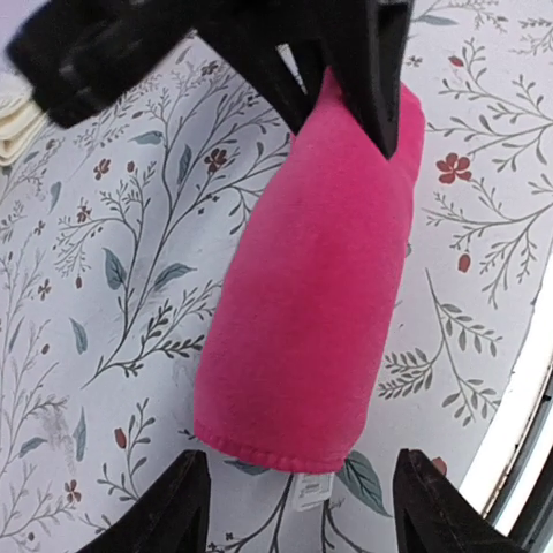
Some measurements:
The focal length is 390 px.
### Is 30 mm more than the distance from the fingertips to the towel at x=310, y=277? Answer in JSON.
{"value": false}

